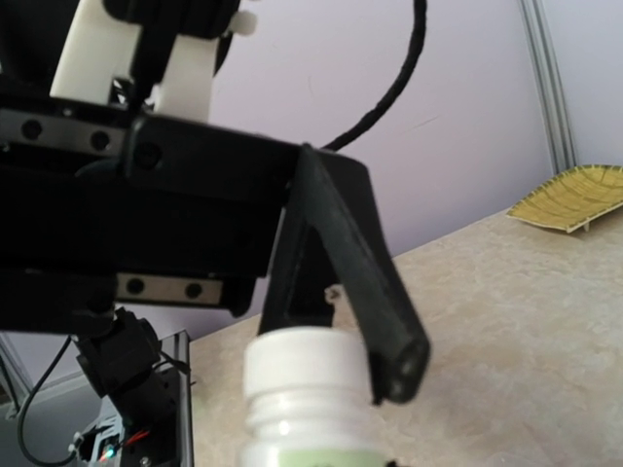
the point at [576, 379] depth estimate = 41.0 cm
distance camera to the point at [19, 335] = 71.3 cm
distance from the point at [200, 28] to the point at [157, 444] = 50.0 cm
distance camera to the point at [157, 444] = 51.0 cm
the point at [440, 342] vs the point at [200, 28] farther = the point at [440, 342]
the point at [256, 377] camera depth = 9.1 cm
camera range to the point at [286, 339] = 9.2 cm
